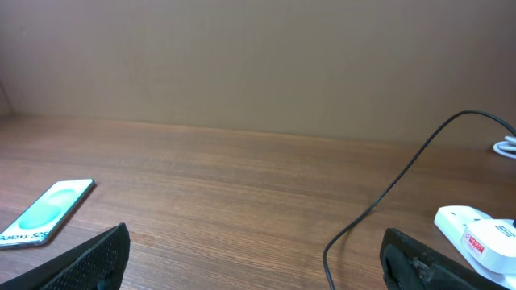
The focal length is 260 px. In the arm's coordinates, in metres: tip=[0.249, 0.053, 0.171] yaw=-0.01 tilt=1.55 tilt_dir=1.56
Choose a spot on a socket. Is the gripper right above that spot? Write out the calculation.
Socket: pixel (456, 216)
Where the gripper would land: below the picture
Error right in the picture ≈ 0.247 m
Error up in the picture ≈ 0.183 m
Picture right, in the arm's axes = (cos(yaw), sin(yaw)) = (cos(-0.01), sin(-0.01)) = (1.000, -0.010)
Picture up, in the arm's axes = (-sin(yaw), cos(yaw)) = (0.010, 1.000)
Move = error right * picture right + error up * picture up = 0.247 * (1.000, -0.010) + 0.183 * (0.010, 1.000) = (0.249, 0.181) m
New position = tip + move = (0.249, 0.053) + (0.249, 0.181) = (0.498, 0.234) m
Distance to move = sqrt(0.249^2 + 0.181^2) = 0.308 m
Lined up (within 0.02 m)? 0.308 >= 0.02, so no
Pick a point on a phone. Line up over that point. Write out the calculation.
Phone: pixel (44, 211)
Where the gripper would land: below the picture
Error right in the picture ≈ -0.319 m
Error up in the picture ≈ 0.231 m
Picture right, in the arm's axes = (cos(yaw), sin(yaw)) = (cos(-0.01), sin(-0.01)) = (1.000, -0.010)
Picture up, in the arm's axes = (-sin(yaw), cos(yaw)) = (0.010, 1.000)
Move = error right * picture right + error up * picture up = -0.319 * (1.000, -0.010) + 0.231 * (0.010, 1.000) = (-0.317, 0.234) m
New position = tip + move = (0.249, 0.053) + (-0.317, 0.234) = (-0.068, 0.287) m
Distance to move = sqrt((-0.317)^2 + 0.234^2) = 0.394 m
Lined up to begin with (within 0.02 m)? 0.394 >= 0.02, so no
